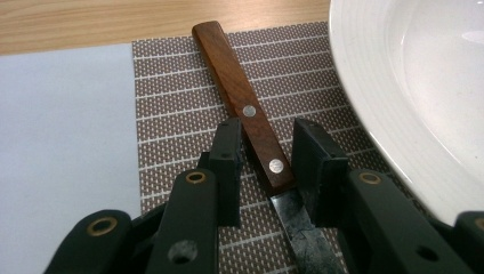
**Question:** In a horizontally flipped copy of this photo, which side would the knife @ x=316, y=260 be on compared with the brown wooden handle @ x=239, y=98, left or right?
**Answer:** Left.

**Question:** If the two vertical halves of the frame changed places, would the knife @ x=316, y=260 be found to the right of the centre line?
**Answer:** No.

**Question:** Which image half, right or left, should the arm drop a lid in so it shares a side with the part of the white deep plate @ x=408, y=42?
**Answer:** Right.

